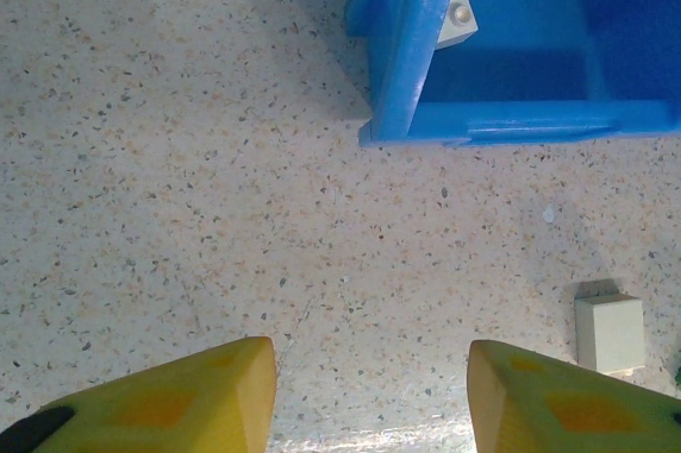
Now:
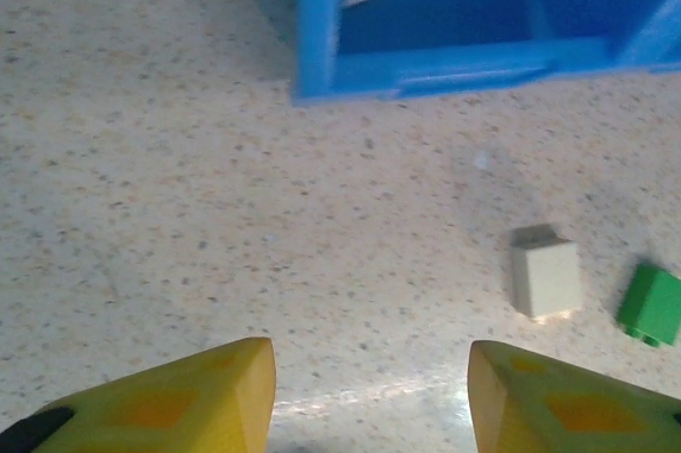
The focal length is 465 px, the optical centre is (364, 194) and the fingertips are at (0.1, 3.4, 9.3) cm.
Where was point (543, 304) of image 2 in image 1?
[606, 359]
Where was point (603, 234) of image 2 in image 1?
[664, 293]
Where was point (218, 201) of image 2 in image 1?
[300, 240]
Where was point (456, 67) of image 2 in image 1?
[526, 120]
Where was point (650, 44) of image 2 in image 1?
out of view
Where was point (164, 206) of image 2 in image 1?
[250, 242]
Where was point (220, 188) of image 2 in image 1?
[303, 227]
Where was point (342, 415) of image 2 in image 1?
out of view
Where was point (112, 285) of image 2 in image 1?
[195, 316]
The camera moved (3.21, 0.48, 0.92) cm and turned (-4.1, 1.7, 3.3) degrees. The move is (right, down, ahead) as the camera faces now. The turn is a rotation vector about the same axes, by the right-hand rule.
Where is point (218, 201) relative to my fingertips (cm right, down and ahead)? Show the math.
Match in image 1: (300, 240)
Lens distortion: small
Corrected for the turn = (300, 240) rotated by (4.1, -1.7, -3.3) degrees = (288, 211)
Shift in x = 288 - 218 = 70 px
Pixels from centre = 288 - 364 = -76 px
Depth = (focal length * move right - pixels from centre * move ahead) / shift = (465 * 3.21 - (-76) * 0.92) / 70 = (1492.65 - (-69.92)) / 70 = 1562.57 / 70 = 22.3 cm
Right of the camera = (x - centre x) * depth / focal length = (218 - 364) * 22.3 / 465 = -7.0 cm
Down from the camera = (y - centre y) * depth / focal length = (201 - 194) * 22.3 / 465 = 0.3 cm
From the fingertips = (right, down, depth) - fingertips = (-7.0, 0.3, 22.3) - (0.1, 3.4, 9.3) = (-7.1, -3.1, 13.0) cm
Would the fingertips close on that exact spot? no
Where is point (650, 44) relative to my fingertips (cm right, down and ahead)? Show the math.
Match in image 1: out of view, so can't triangulate
Depth by eye ≈ 19.7 cm
Right of the camera ≈ 12.3 cm
Down from the camera ≈ -6.4 cm
From the fingertips = (right, down, depth) - fingertips = (12.3, -6.4, 19.7) - (0.1, 3.4, 9.3) = (12.2, -9.8, 10.4) cm
Would the fingertips close on that exact spot? no
